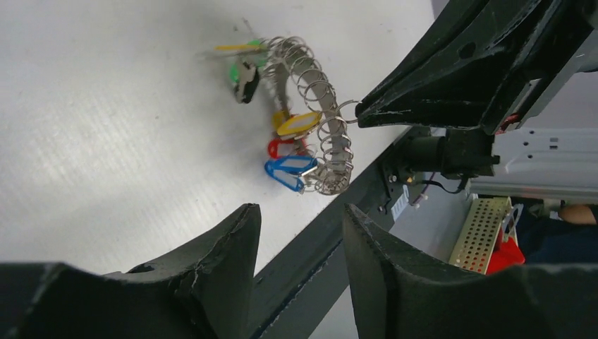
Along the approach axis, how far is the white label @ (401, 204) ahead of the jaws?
22.6 centimetres
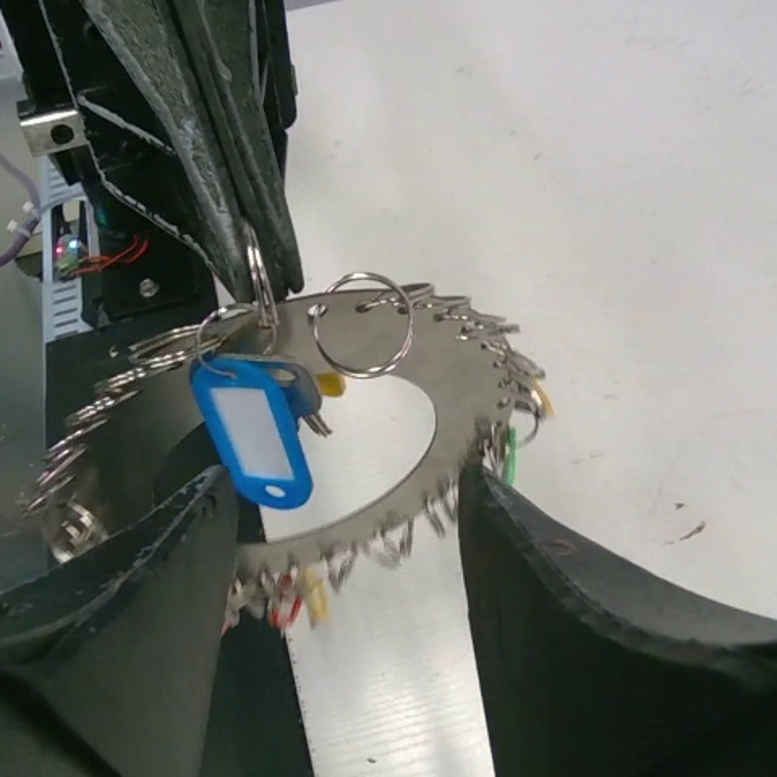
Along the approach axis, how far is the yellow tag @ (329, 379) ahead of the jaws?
2.1 centimetres
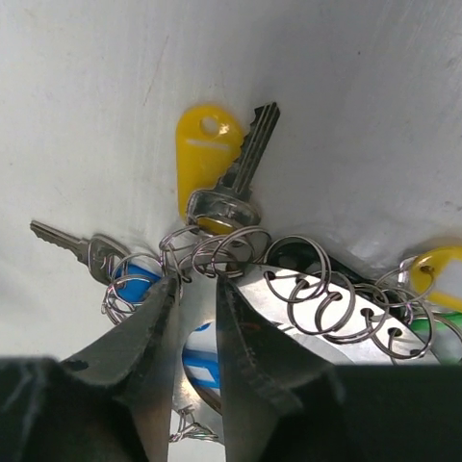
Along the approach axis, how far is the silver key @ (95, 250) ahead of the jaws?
2.9 centimetres
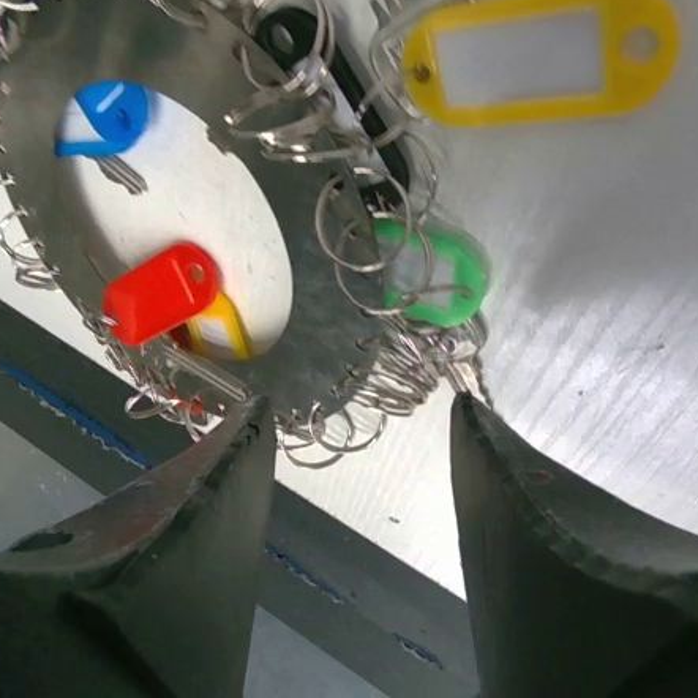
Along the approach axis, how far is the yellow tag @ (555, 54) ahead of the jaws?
3.1 centimetres
